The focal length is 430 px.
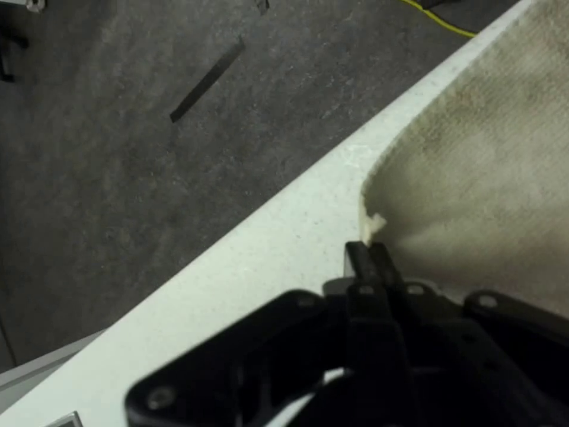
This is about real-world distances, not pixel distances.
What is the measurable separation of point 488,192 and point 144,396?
6.36 inches

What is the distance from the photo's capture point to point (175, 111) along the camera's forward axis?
186.6 centimetres

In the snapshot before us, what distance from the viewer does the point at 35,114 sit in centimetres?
280.5

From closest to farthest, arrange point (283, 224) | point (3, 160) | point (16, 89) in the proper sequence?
point (283, 224) < point (16, 89) < point (3, 160)

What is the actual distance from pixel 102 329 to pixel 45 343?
1143 mm

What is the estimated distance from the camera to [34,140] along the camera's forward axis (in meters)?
2.90

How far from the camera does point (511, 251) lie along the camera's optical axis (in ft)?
0.64

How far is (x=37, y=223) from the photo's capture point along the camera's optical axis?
316.2 centimetres

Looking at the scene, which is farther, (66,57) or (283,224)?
(66,57)

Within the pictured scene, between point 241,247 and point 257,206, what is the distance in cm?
130.5

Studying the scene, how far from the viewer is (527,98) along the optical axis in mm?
178

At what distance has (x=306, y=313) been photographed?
115mm

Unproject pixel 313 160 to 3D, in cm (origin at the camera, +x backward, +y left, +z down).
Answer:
(-144.2, -9.7, -17.6)

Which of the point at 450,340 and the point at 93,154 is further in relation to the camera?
the point at 93,154

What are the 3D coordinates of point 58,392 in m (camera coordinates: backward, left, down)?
(-0.712, 0.372, 0.295)

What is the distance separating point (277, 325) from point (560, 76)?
0.508 ft

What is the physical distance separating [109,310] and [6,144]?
5.267ft

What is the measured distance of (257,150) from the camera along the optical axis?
5.248 feet

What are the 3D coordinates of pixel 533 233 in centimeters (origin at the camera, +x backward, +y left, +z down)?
(-19.2, -11.0, 0.9)

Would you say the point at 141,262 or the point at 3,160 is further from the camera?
the point at 3,160

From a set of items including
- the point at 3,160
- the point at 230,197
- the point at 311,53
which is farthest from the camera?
the point at 3,160

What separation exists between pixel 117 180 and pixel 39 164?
1.00 metres

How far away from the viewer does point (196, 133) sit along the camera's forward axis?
180.8cm
